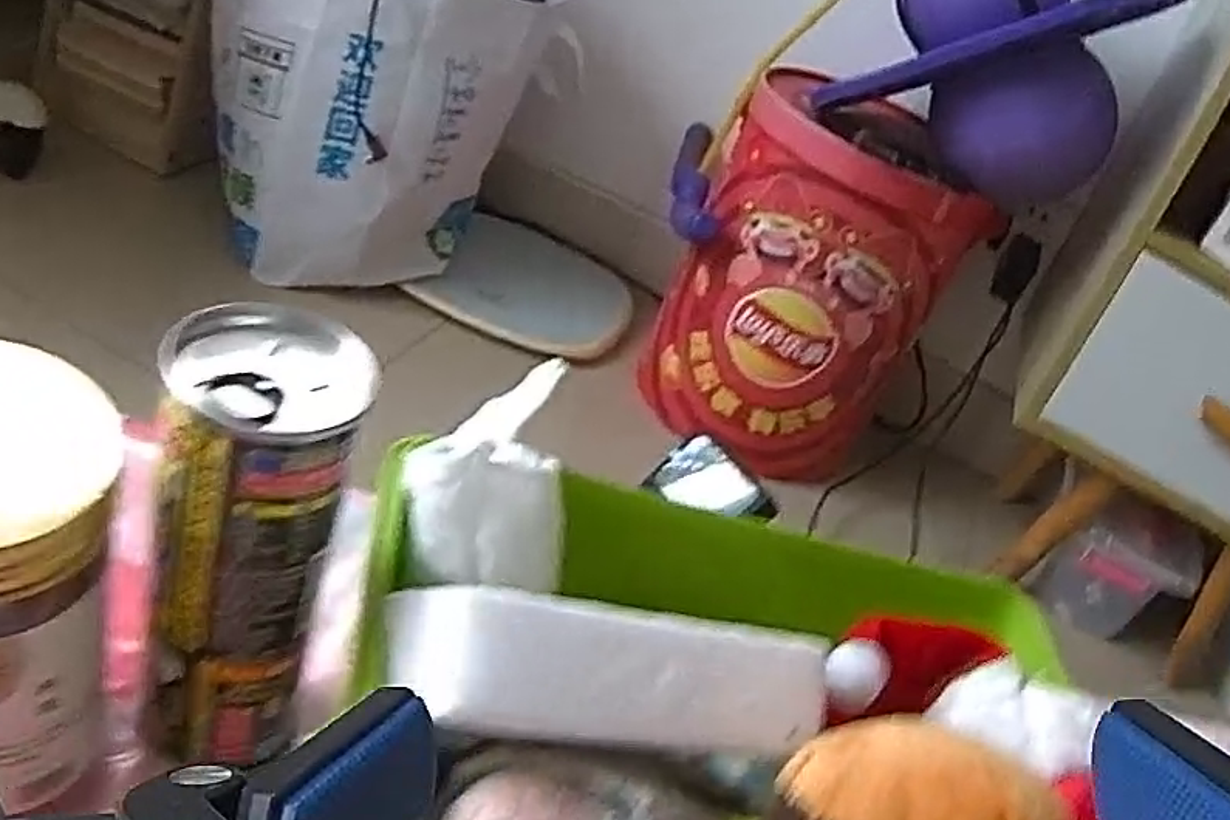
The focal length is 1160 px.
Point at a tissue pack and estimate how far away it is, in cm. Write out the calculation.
Location: (483, 495)
Edges: (404, 472), (559, 476)
Apparent size = sqrt((559 - 404)^2 + (476 - 472)^2) = 155 px
Actual size ≈ 4.7 cm
Distance = focal length * actual size / apparent size = 1160 * 4.7 / 155 = 35.2 cm
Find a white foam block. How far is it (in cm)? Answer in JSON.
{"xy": [604, 666], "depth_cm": 25.7}
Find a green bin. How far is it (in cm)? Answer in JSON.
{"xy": [689, 557], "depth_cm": 40.6}
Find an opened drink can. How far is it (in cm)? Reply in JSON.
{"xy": [256, 519], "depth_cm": 25.4}
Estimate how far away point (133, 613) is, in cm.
31.9
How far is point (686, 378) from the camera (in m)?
1.139
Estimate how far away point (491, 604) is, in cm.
24.5
